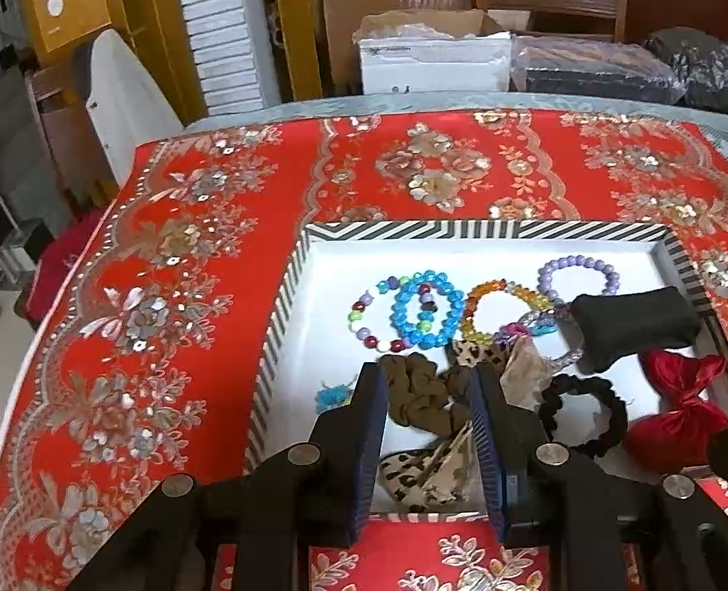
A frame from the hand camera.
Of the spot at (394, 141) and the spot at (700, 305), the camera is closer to the spot at (700, 305).
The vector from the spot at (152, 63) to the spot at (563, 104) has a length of 39.9 inches.
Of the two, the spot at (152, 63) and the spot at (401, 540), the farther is the spot at (152, 63).
